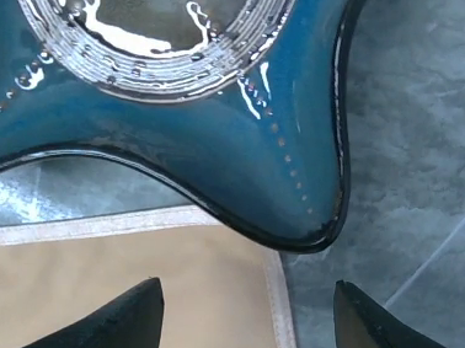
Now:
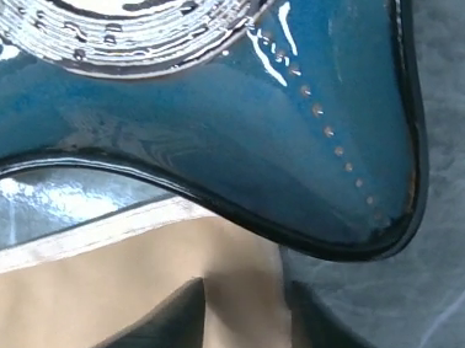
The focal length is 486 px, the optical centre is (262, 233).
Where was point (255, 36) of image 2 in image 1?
[243, 83]
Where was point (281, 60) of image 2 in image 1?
[260, 103]
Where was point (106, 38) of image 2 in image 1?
[133, 71]
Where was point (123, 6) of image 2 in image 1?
[150, 50]
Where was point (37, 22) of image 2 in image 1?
[84, 53]
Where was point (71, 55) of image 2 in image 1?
[105, 80]
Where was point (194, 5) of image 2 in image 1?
[202, 56]
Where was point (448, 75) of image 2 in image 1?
[384, 131]
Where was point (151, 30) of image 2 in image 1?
[168, 69]
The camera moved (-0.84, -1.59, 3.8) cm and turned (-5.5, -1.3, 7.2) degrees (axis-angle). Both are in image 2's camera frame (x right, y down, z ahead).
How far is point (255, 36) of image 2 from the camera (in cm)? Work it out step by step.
Same point in image 1: (243, 83)
Lens distortion: small
Corrected for the turn = (243, 83) rotated by (5.5, 1.3, -7.2) degrees = (231, 34)
Disparity in x = 231 - 255 = -24 px
Pixels from centre = 231 - 262 = -31 px
Depth = (focal length * move right - pixels from centre * move ahead) / disparity = (486 * (-0.84) - (-31) * 3.8) / (-24) = (-408.24 - (-117.8)) / (-24) = -290.44 / (-24) = 12.1 cm
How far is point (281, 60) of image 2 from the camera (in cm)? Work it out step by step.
Same point in image 1: (260, 103)
Lens distortion: small
Corrected for the turn = (260, 103) rotated by (5.5, 1.3, -7.2) degrees = (251, 52)
Disparity in x = 251 - 281 = -30 px
Pixels from centre = 251 - 262 = -11 px
Depth = (focal length * move right - pixels from centre * move ahead) / disparity = (486 * (-0.84) - (-11) * 3.8) / (-30) = (-408.24 - (-41.8)) / (-30) = -366.44 / (-30) = 12.2 cm
